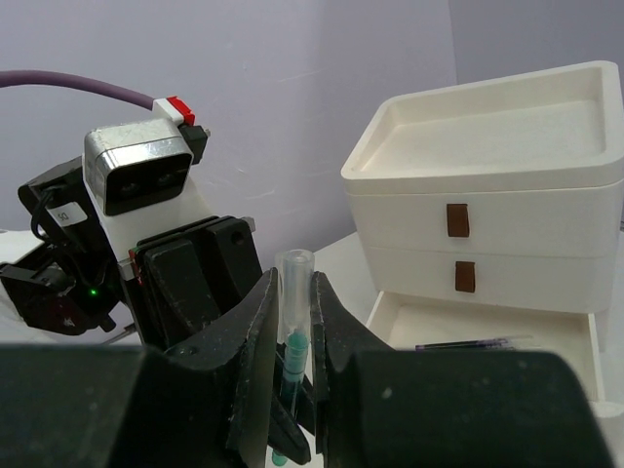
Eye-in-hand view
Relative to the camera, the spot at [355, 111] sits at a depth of 29.9 inches.
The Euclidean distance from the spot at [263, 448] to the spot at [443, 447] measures 2.9 inches.
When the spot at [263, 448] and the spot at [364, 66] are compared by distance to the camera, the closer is the spot at [263, 448].
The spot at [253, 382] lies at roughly 2.9 inches from the camera.
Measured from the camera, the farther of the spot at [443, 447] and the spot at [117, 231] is the spot at [117, 231].
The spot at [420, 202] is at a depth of 16.0 inches.
